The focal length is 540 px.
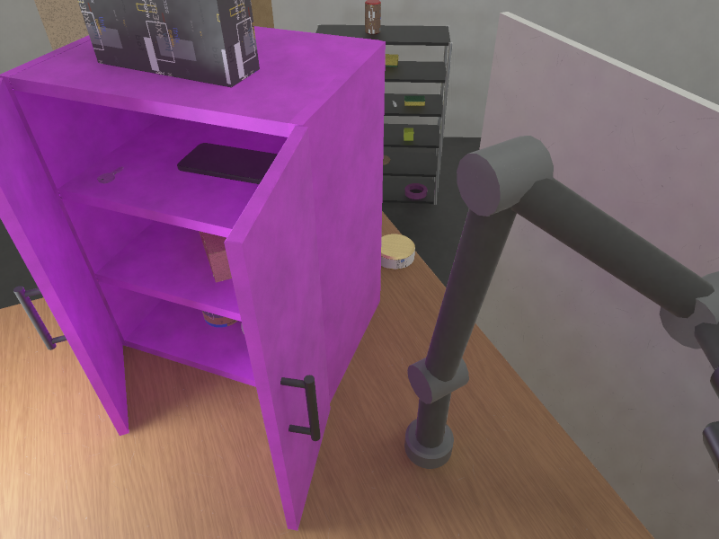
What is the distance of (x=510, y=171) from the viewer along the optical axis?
427 millimetres

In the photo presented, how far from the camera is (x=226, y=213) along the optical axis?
70.7 cm

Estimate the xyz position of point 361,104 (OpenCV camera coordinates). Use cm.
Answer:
(0.3, -21.4, 70.0)

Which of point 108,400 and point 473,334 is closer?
point 108,400

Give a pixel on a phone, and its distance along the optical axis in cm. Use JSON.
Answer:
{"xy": [227, 163], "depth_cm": 78.9}

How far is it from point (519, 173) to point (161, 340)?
0.745 meters

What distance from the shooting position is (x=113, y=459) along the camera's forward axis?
0.806m

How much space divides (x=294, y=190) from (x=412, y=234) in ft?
6.576

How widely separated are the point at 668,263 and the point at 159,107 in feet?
1.759

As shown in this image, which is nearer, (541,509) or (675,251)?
(541,509)

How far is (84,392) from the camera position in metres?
0.899

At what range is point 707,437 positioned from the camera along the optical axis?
1.360 ft

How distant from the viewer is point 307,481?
751 mm

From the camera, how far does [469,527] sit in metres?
0.725

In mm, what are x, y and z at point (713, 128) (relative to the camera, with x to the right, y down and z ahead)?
(504, -202, 769)

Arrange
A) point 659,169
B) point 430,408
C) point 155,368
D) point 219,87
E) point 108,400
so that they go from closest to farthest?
point 219,87, point 430,408, point 108,400, point 659,169, point 155,368

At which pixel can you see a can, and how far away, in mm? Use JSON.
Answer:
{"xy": [396, 251], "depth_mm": 1114}

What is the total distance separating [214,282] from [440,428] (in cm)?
40.4

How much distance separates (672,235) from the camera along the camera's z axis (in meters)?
0.881
